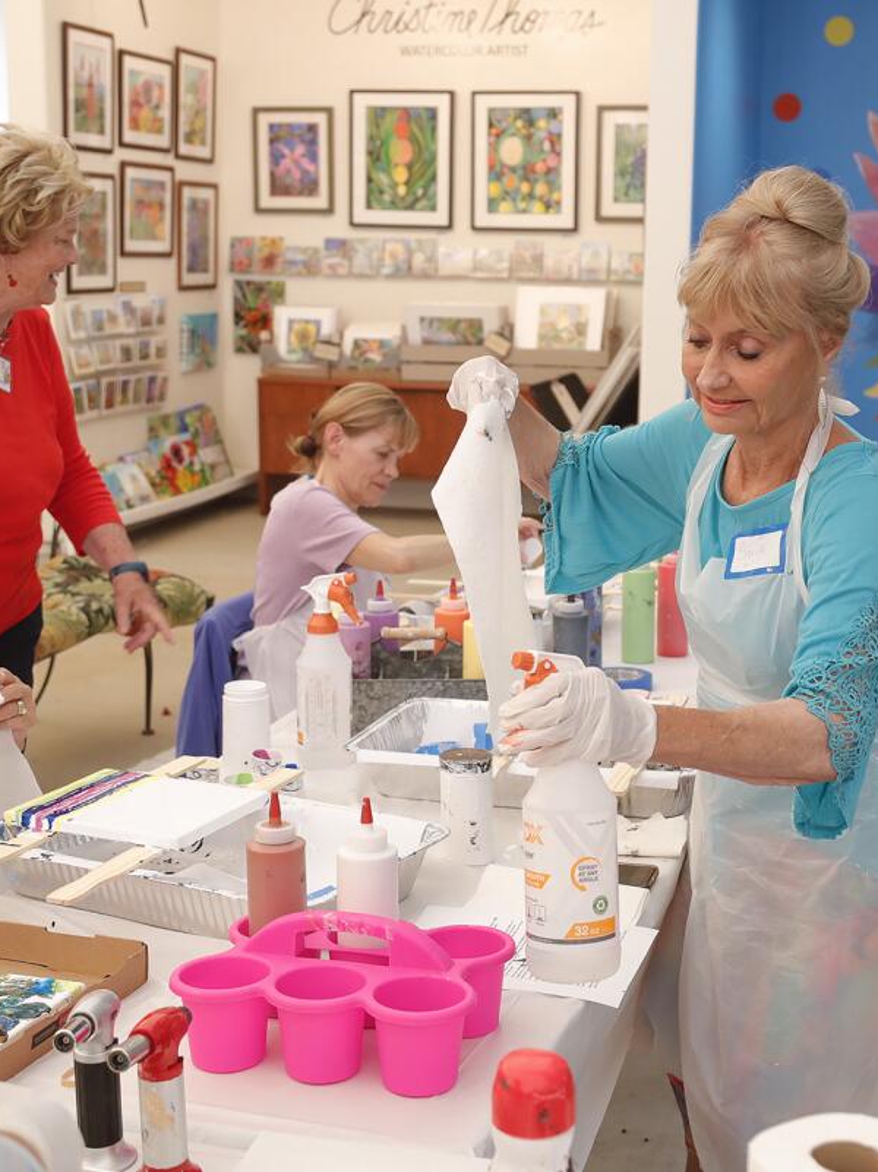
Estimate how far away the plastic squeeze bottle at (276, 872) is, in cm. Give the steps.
Endpoints: (273, 792), (273, 921)
True span: about 15.1 cm
Span in the image = 921 - 792 = 129 px
Focal length: about 1590 px
Depth = focal length * true span / span in the image = 1590 * 15.1 / 129 = 186.1 cm
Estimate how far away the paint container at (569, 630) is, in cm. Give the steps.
Endpoints: (576, 595), (579, 659)
True span: about 13.4 cm
Span in the image = sqrt((579 - 576)^2 + (659 - 595)^2) = 64 px
Depth = focal length * true span / span in the image = 1590 * 13.4 / 64 = 332.9 cm
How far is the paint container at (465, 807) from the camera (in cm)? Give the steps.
Endpoints: (466, 747), (465, 865)
True span: about 16.5 cm
Span in the image = sqrt((466 - 465)^2 + (865 - 747)^2) = 118 px
Depth = focal length * true span / span in the image = 1590 * 16.5 / 118 = 222.3 cm
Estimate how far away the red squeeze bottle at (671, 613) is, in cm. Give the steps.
Endpoints: (671, 555), (671, 659)
True span: about 23.3 cm
Span in the image = 659 - 555 = 104 px
Depth = focal length * true span / span in the image = 1590 * 23.3 / 104 = 356.2 cm
